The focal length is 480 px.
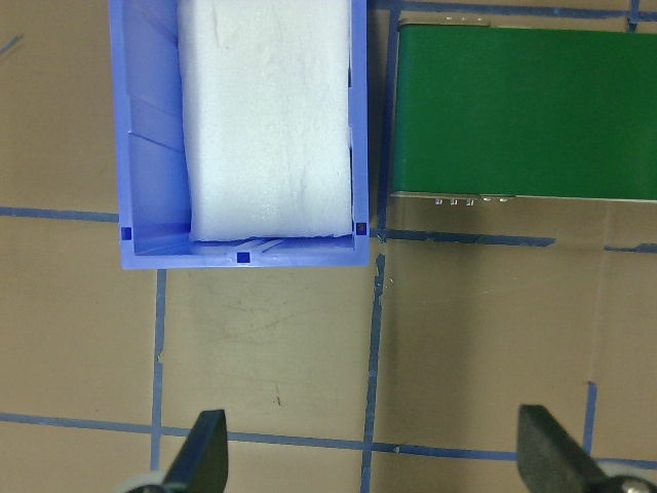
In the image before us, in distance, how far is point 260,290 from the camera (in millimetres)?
526

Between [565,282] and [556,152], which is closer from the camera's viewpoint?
[556,152]

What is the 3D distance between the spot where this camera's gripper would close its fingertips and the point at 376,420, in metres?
0.40

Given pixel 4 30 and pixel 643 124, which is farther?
pixel 4 30

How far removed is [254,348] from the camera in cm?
53.1

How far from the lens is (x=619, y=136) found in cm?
42.8

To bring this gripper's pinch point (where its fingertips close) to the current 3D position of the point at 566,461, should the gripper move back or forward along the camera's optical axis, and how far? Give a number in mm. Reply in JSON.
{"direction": "back", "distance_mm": 46}

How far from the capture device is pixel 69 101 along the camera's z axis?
51.9 cm

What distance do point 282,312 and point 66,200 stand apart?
271 millimetres

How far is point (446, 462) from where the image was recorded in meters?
0.53

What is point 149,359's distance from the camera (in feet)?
1.76

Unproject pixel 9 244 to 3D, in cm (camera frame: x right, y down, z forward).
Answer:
(-36.2, -0.4, 53.4)

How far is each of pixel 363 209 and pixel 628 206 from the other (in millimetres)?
317

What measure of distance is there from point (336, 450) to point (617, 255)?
373mm

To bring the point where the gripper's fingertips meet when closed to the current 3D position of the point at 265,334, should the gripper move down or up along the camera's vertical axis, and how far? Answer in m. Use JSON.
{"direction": "down", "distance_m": 0.038}

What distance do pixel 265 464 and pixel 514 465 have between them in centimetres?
27.9

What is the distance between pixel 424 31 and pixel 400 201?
0.17 m

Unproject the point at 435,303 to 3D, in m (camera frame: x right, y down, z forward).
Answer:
(0.114, 0.060, 0.519)

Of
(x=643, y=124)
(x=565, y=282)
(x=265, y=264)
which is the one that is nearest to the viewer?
(x=265, y=264)

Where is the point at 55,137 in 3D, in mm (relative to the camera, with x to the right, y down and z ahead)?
(-303, -123, 523)

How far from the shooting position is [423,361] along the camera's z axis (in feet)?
1.72

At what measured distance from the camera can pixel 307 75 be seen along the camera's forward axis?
47.4 cm

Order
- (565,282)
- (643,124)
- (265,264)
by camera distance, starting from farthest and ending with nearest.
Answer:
1. (565,282)
2. (643,124)
3. (265,264)

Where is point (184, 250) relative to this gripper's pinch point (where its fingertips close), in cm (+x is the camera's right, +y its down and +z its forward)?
(-14.3, -5.6, 26.3)

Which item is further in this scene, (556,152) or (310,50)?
(310,50)

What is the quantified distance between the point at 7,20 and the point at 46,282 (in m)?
0.29

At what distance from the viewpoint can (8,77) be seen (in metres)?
0.52
